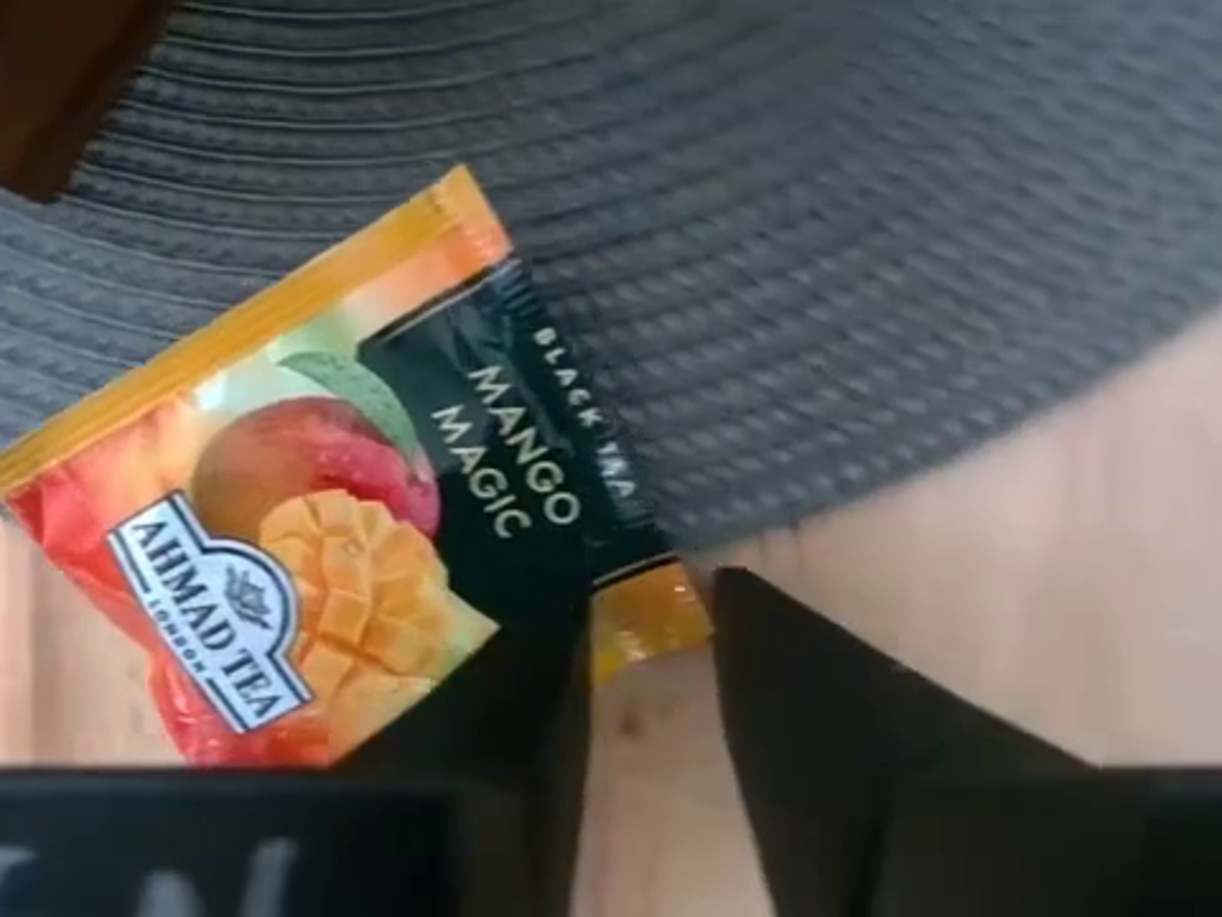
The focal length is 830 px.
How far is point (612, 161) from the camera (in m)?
0.107
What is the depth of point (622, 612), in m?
0.104
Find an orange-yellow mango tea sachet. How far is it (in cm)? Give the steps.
Pixel: (332, 495)
Edges: (150, 668), (591, 397)
Size in the image = √((591 − 150)² + (668 − 397)²) = 518 px
Actual size ≈ 7.0 cm
Depth = focal length × actual size / size in the image = 830 × 7.0 / 518 = 11.2 cm
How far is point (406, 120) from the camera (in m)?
0.111
